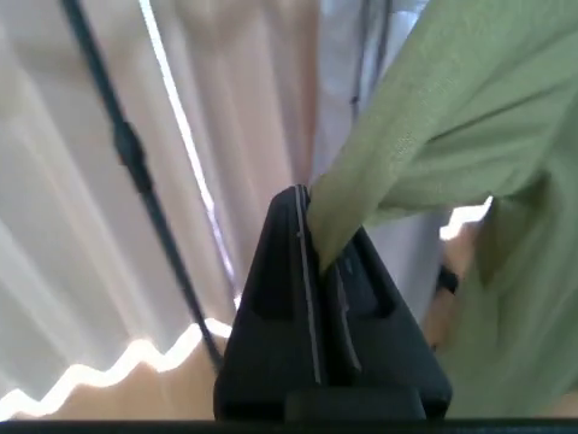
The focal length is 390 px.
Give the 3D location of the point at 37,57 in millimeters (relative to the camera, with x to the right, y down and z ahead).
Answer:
(-378, -240, 568)

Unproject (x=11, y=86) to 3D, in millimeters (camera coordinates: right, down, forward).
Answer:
(-419, -198, 568)

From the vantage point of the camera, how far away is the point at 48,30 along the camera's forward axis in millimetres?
557

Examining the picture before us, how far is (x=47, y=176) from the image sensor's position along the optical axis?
0.669 m

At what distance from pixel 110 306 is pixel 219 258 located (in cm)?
28.1

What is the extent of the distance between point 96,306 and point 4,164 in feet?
1.295

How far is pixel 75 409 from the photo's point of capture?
3.273 feet

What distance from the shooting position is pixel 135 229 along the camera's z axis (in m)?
0.812

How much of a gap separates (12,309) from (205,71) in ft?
2.115

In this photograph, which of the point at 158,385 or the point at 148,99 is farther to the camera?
the point at 158,385

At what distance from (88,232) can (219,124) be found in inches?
13.33

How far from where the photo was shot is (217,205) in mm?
845

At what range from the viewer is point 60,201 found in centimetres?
70.6

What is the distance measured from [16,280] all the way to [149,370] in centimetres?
45.8

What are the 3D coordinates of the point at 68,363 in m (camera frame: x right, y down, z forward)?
(-0.556, 0.368, 0.952)

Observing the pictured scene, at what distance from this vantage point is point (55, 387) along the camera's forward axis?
3.268 ft

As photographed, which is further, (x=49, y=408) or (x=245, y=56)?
(x=49, y=408)

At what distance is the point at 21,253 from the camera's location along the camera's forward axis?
2.402 feet

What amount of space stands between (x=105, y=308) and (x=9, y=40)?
59.3cm

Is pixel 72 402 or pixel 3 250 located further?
pixel 72 402

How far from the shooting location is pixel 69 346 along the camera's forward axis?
3.019 ft
